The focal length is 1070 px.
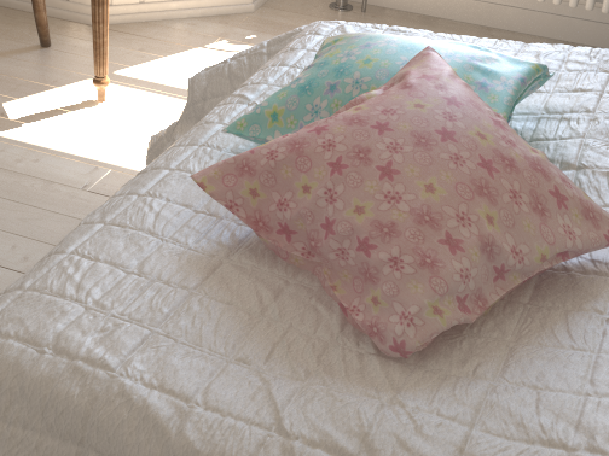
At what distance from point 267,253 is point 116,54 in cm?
190

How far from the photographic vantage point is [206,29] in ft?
10.6

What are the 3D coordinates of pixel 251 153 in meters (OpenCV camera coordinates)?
(-0.06, -0.09, 1.24)

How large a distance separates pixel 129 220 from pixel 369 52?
421mm

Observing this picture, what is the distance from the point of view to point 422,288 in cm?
108

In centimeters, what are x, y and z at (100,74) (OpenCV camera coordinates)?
(-52, -39, 267)

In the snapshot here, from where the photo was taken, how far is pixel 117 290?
1.13 metres

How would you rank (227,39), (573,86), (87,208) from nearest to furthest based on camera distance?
1. (573,86)
2. (87,208)
3. (227,39)

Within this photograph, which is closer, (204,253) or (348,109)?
(204,253)

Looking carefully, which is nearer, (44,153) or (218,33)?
(44,153)

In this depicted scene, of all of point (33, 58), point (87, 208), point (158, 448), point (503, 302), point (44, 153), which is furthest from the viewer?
point (33, 58)

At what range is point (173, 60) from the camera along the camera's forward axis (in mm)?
2991

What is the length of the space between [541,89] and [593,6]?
1.65 metres

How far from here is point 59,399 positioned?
998mm

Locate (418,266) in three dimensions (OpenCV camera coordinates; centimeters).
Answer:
(11, 4, 108)

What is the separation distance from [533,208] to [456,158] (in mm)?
100

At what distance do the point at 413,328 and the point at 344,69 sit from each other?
1.57ft

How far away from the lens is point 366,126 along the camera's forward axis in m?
1.20

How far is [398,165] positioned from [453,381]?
240 millimetres

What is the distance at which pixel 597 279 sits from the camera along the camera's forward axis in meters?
1.22

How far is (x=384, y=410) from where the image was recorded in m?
1.00

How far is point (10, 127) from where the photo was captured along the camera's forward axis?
2546 mm
